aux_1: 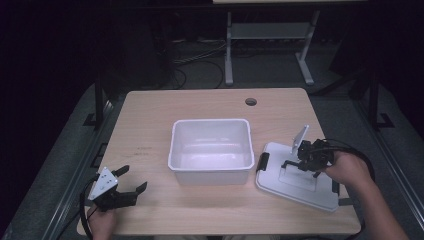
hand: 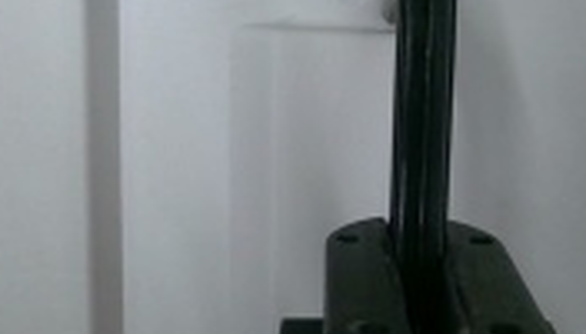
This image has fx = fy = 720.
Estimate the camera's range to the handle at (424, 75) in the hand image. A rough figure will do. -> The depth at the handle at (424, 75) in the hand image is 9 centimetres.
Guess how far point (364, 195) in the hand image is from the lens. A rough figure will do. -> Measured from the camera, point (364, 195) in the hand image is 13 centimetres away.
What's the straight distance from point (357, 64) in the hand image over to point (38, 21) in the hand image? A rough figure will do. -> Straight-line distance, point (357, 64) in the hand image to point (38, 21) in the hand image: 6 centimetres.
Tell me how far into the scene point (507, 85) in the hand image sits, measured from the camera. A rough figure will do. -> Point (507, 85) in the hand image appears at a camera distance of 14 centimetres.
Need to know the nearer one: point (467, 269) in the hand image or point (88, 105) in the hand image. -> In the comparison between point (467, 269) in the hand image and point (88, 105) in the hand image, the closer to the camera is point (467, 269) in the hand image.
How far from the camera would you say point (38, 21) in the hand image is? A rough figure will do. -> The camera sees point (38, 21) in the hand image at a depth of 13 centimetres.
